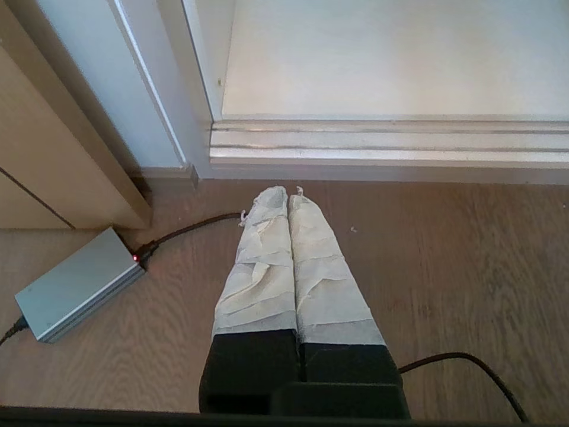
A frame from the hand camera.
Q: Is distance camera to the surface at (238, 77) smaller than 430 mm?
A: No.
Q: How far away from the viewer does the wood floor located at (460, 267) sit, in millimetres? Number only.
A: 742
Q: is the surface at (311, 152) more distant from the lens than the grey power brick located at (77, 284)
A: Yes.
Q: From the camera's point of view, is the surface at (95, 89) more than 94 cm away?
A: No.
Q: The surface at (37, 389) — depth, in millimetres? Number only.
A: 640
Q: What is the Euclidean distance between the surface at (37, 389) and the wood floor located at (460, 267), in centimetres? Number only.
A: 79.7
